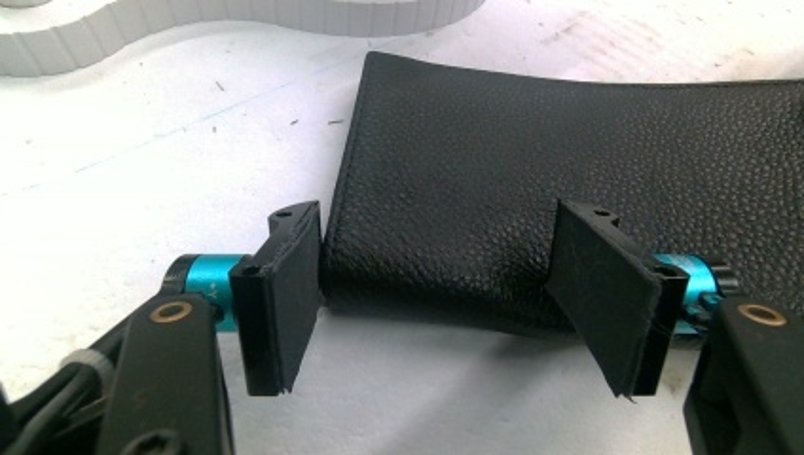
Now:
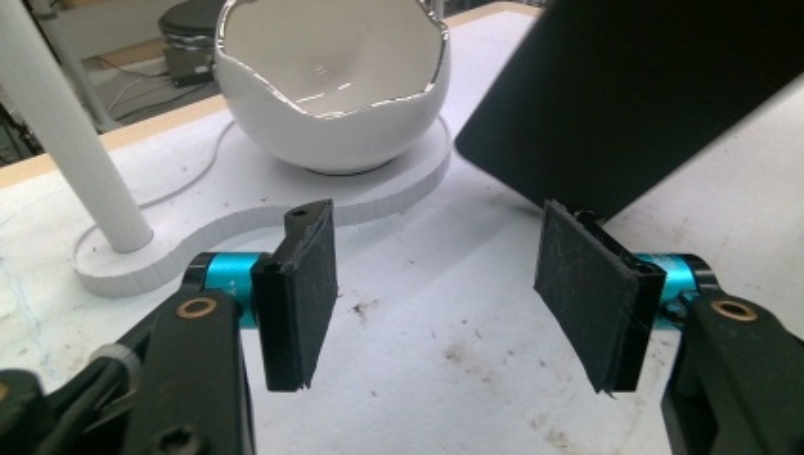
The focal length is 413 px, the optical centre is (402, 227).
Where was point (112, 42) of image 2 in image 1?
out of view
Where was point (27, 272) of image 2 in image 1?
out of view
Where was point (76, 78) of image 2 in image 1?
out of view
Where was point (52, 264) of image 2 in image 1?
out of view
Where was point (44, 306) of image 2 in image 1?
out of view
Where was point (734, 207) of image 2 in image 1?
out of view
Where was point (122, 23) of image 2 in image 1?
out of view
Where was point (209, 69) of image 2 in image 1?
out of view
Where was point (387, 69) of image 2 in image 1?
out of view
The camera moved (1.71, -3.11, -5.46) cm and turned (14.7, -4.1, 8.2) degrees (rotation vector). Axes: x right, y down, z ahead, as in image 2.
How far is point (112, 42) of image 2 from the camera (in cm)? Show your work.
Match in image 1: out of view, so can't triangulate
Depth by eye ~ 198.6 cm
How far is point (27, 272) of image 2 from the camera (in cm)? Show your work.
Match in image 1: out of view, so can't triangulate
Depth by eye ~ 22.2 cm
